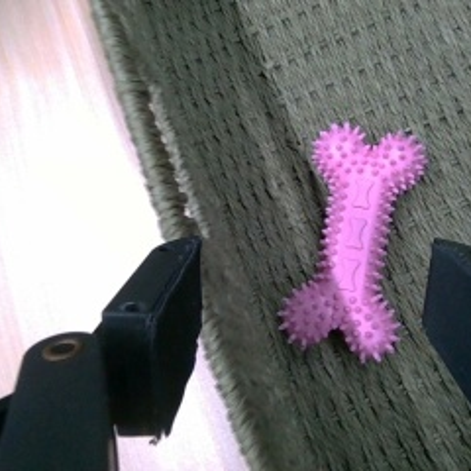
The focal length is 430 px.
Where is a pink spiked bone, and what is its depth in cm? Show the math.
Position in the image: (369, 171)
Endpoints: (337, 329), (369, 145)
Size in the image = sqrt((369 - 337)**2 + (329 - 145)**2) = 187 px
Actual size ~ 9.3 cm
Distance from the camera = focal length * actual size / size in the image = 430 * 9.3 / 187 = 21.4 cm
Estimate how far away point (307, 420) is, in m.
0.219
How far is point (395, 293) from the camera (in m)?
0.227
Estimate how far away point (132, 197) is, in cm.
26.5
